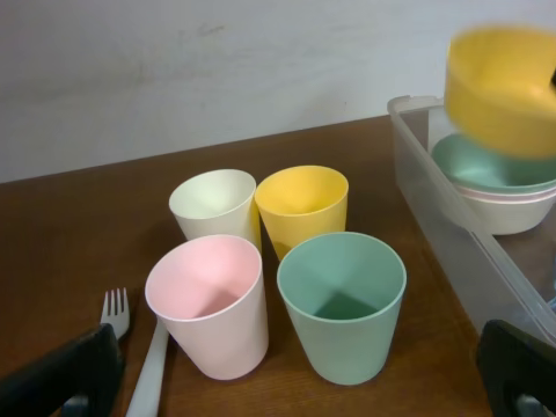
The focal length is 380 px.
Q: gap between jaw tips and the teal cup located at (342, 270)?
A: 6.9 inches
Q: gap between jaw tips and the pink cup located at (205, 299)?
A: 8.2 inches
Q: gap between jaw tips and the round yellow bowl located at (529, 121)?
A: 9.0 inches
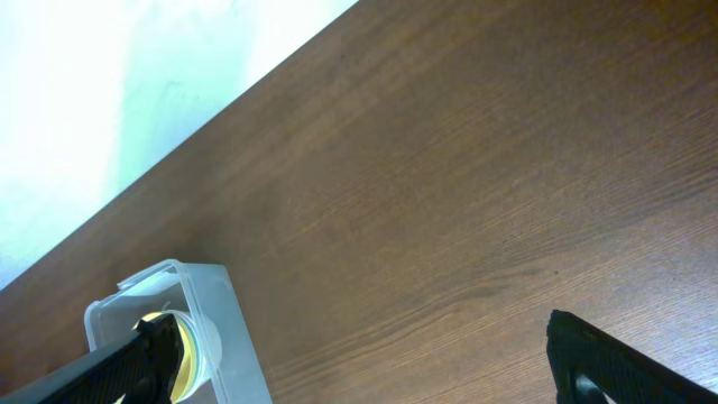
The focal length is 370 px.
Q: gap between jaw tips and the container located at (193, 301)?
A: 15.6 inches
